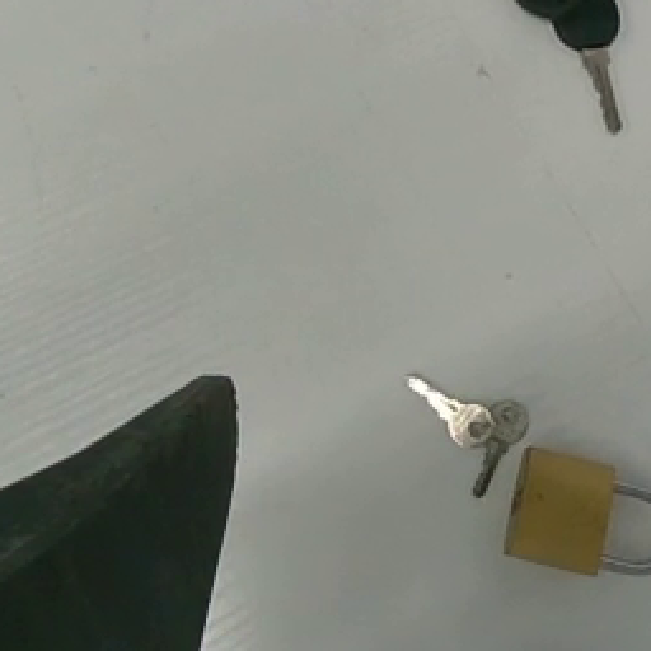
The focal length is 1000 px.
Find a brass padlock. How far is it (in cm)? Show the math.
Pixel: (565, 492)
Endpoints: (581, 574), (608, 465)
Span in the image = sqrt((608 - 581)^2 + (574 - 465)^2) = 112 px
Physical span: about 3.6 cm
Depth = focal length * physical span / span in the image = 1000 * 3.6 / 112 = 32.1 cm
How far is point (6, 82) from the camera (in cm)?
35.0
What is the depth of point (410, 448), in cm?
33.7
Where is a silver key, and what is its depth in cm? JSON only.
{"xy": [507, 410], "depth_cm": 34.5}
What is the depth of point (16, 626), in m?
0.08
